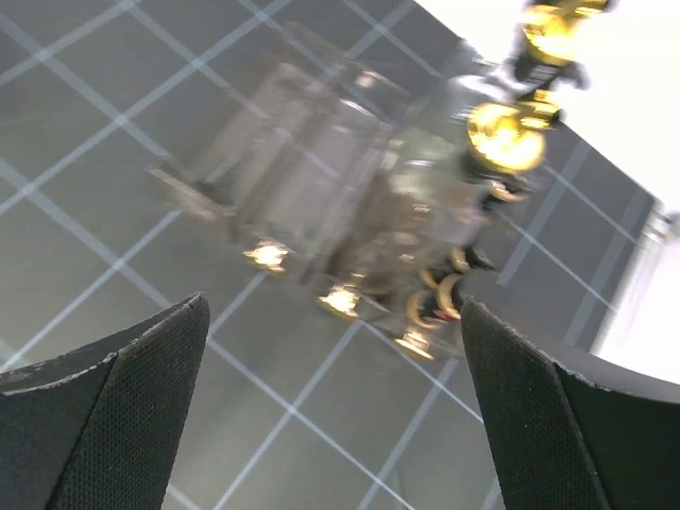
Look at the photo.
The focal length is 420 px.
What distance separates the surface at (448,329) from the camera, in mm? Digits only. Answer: 437
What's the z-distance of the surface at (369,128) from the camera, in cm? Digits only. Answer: 49.2
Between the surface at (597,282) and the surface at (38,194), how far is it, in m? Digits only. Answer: 0.617
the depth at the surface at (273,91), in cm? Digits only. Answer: 47.4
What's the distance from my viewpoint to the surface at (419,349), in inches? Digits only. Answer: 15.1
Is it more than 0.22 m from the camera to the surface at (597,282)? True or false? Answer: True.
